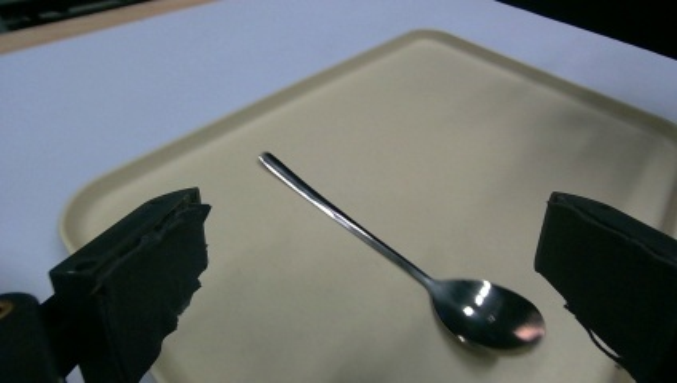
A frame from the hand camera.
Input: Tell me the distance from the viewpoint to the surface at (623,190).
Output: approx. 24.0 centimetres
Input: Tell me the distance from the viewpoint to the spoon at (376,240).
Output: approx. 19.8 centimetres
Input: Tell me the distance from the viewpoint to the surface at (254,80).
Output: approx. 30.4 centimetres
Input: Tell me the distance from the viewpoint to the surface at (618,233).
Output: approx. 6.7 centimetres
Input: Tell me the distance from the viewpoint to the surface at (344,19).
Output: approx. 41.1 centimetres
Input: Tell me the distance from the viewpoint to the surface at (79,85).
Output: approx. 28.1 centimetres
